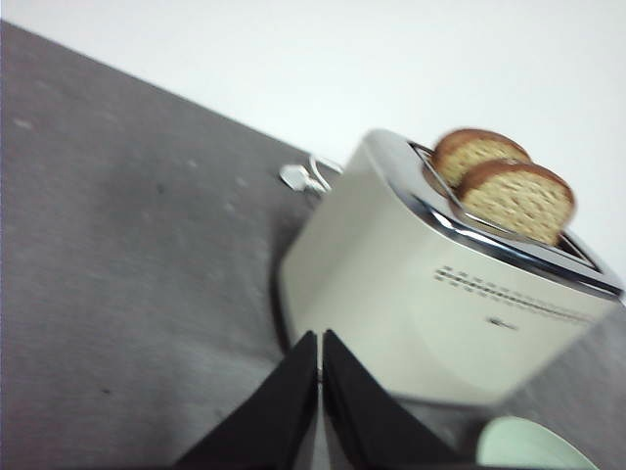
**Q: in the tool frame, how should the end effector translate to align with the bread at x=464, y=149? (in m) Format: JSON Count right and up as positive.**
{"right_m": 0.117, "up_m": 0.009}

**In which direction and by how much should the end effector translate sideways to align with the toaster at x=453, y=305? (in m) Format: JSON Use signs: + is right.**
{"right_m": 0.094}

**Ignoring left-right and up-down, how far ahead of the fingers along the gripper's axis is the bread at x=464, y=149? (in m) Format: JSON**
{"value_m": 0.263}

